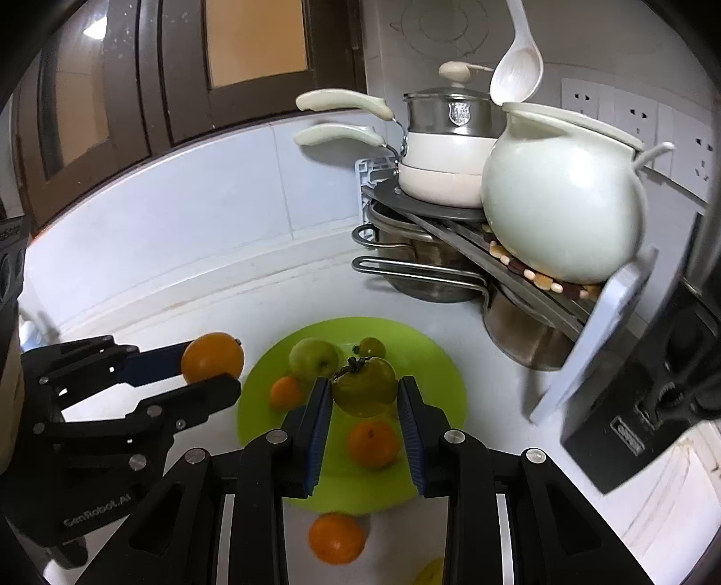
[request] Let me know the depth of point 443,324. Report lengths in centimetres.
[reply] 34.7 centimetres
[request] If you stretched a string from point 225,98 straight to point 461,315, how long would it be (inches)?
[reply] 20.2 inches
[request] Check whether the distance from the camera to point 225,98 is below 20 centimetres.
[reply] no
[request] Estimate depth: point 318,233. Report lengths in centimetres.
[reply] 47.0 centimetres
